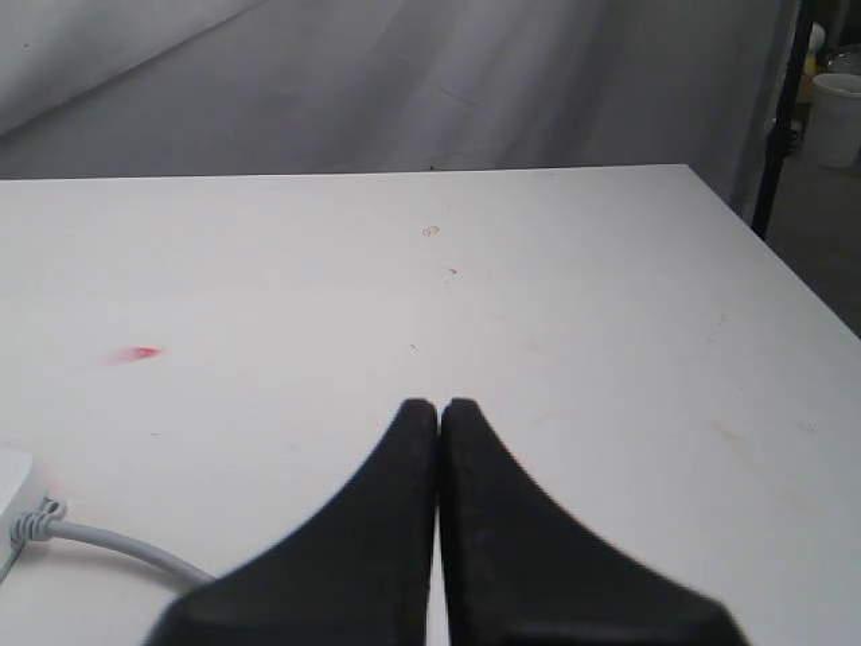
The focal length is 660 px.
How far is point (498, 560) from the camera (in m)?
0.066
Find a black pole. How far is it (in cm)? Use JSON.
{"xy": [783, 121], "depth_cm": 91.0}
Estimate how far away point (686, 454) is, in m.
0.357
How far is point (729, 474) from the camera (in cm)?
34.6
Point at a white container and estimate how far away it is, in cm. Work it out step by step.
Location: (837, 120)
Opposite edges: (831, 73), (831, 167)
Span in the image = 167 − 73 = 94 px
Real span ≈ 37.3 cm
Distance from the camera = focal length × real span / span in the image = 660 × 37.3 / 94 = 261.9 cm
